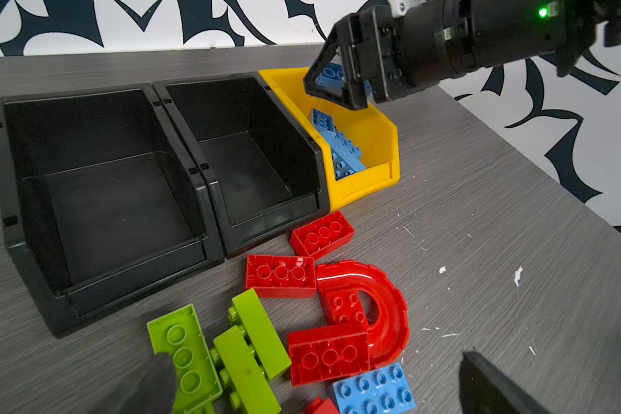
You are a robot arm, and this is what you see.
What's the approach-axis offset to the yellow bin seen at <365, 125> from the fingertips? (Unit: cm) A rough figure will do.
33
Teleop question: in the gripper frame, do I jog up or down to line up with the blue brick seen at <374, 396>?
down
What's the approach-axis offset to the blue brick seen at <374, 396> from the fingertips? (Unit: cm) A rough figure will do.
8
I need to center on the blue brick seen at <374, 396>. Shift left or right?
right
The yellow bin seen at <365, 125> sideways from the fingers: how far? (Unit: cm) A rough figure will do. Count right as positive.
+8
